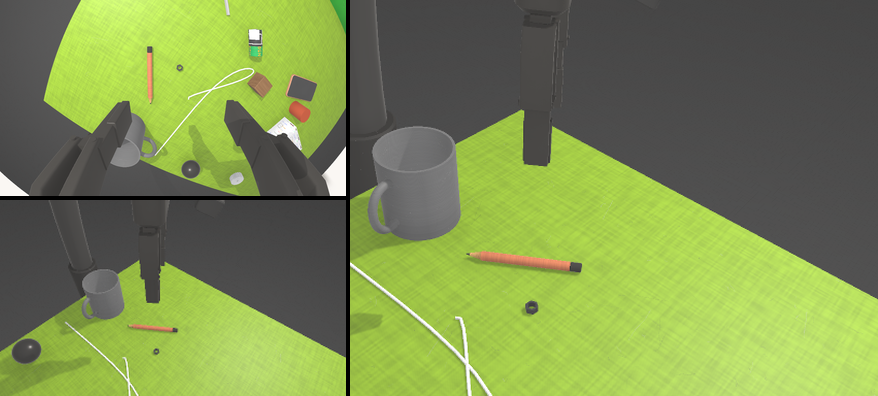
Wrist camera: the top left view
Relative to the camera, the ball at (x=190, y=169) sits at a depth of sixteen inches.
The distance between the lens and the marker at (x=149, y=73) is thirteen inches.
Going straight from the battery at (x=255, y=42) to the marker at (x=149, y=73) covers ten inches.
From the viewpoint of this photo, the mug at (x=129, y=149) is fifteen inches away.
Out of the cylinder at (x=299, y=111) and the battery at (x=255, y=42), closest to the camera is the battery.
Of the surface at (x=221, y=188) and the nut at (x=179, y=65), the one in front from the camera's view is the nut at (x=179, y=65).
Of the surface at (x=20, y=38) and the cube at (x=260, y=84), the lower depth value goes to the cube at (x=260, y=84).
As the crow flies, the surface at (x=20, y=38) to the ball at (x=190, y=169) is seventy-eight inches.
